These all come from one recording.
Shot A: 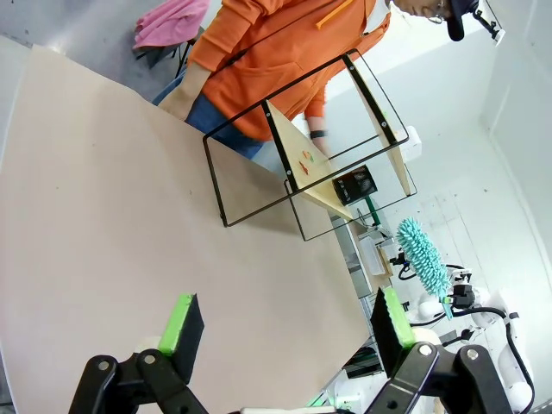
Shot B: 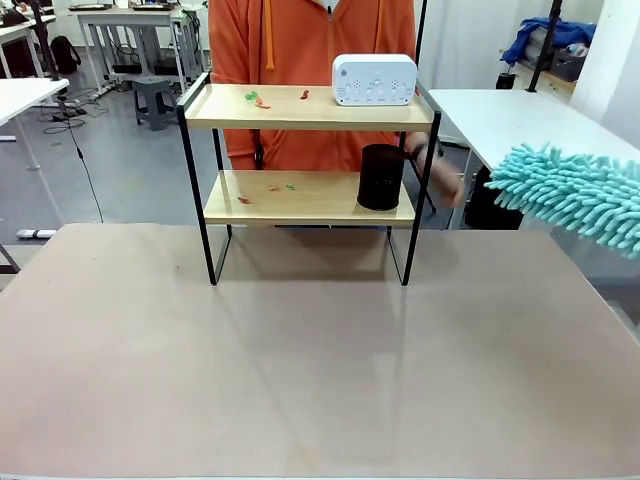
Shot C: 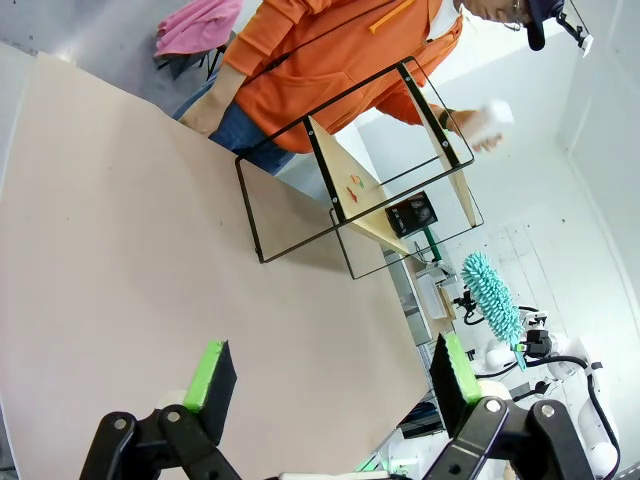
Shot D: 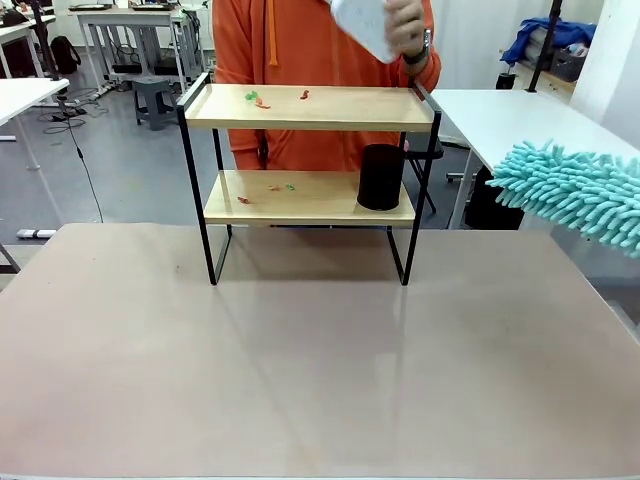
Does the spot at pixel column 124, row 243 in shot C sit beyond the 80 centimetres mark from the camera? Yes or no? no
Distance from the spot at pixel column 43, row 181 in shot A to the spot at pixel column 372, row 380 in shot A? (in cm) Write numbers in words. one hundred thirteen centimetres
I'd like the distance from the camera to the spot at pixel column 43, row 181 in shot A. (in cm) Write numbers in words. twenty-seven centimetres
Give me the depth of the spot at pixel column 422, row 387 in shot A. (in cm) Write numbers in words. eight centimetres
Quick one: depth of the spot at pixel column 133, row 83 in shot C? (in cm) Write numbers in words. one hundred seventy centimetres
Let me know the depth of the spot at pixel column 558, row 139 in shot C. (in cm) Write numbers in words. three hundred fifty-five centimetres
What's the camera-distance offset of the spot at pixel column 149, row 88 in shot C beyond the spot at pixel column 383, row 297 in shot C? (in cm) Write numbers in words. sixty-nine centimetres
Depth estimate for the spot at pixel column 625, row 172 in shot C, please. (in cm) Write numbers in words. two hundred forty-seven centimetres
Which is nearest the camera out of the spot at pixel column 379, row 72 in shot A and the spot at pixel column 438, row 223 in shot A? the spot at pixel column 379, row 72 in shot A
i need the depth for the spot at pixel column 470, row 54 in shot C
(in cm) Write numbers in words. two hundred twenty-two centimetres
